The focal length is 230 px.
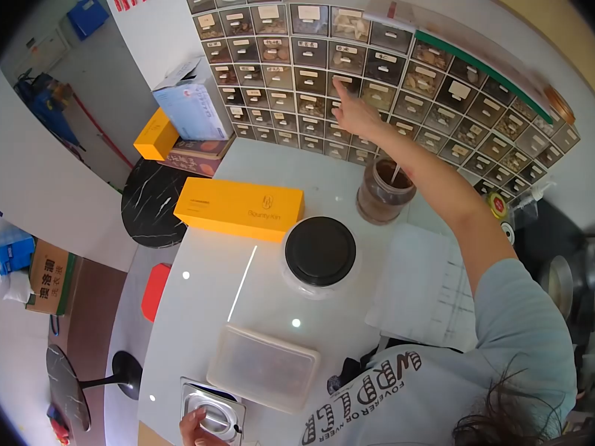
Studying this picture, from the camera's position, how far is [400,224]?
605 mm

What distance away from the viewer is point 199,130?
0.69 metres

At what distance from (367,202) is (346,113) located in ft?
0.76

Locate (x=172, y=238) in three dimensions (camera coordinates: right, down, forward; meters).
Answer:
(-0.460, 0.052, 0.746)

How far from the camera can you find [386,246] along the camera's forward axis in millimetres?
579

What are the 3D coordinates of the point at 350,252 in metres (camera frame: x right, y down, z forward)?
(0.089, 0.050, 0.376)

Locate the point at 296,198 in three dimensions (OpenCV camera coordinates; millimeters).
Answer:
(-3, -57, 540)

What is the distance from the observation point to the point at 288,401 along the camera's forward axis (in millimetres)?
395

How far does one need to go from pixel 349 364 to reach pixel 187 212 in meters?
0.53

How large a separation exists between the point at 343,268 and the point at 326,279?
0.03m

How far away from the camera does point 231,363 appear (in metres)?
0.40

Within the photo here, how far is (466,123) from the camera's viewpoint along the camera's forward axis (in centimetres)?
42.3

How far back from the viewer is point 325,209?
2.033 ft

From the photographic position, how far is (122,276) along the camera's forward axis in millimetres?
1450

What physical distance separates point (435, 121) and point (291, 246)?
43.4cm

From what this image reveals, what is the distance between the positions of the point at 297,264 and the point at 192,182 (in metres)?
0.39

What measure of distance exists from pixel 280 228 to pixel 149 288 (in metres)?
0.79

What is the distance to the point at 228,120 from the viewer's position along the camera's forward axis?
65.6 cm
